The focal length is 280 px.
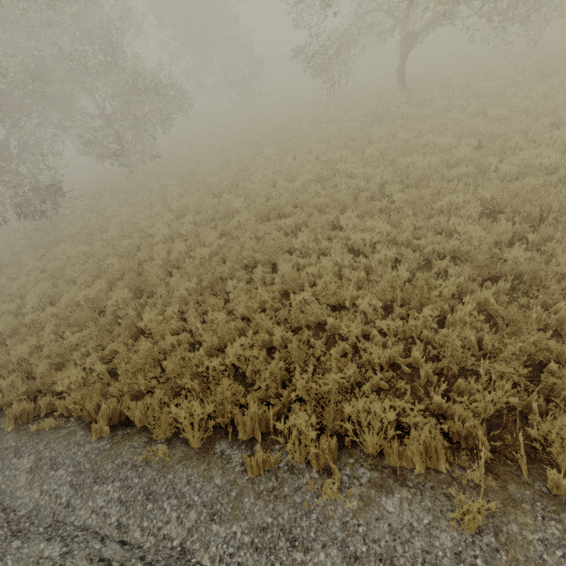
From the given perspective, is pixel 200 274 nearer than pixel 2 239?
Yes

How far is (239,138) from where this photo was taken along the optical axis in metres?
18.0

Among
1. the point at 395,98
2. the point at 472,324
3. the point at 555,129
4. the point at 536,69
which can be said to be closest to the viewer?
the point at 472,324

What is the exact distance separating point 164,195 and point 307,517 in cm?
1406

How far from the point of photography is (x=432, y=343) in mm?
4625

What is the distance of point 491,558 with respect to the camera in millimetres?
2459

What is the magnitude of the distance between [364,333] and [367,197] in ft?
15.9

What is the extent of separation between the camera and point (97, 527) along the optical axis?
3.58m

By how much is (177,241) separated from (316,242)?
4.45 m

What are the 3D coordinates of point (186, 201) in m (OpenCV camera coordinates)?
(-4.11, -3.48, 12.02)

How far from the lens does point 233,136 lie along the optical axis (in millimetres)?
18750

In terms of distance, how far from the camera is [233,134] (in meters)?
18.9

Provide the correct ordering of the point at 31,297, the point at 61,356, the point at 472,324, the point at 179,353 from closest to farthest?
the point at 472,324, the point at 179,353, the point at 61,356, the point at 31,297

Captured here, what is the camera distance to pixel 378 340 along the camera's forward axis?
4645mm

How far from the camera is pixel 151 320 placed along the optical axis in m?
7.10

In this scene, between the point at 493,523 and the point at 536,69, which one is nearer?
the point at 493,523

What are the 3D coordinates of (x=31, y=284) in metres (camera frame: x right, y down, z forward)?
(-9.00, 0.05, 10.12)

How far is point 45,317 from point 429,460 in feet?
33.6

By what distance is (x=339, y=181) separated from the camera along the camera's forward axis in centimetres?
934

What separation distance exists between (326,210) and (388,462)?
6.57 m

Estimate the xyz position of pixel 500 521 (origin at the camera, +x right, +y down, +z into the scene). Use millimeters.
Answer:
(2024, 2212, 2627)

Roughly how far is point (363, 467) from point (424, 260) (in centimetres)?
432

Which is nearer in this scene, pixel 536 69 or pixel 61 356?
pixel 61 356
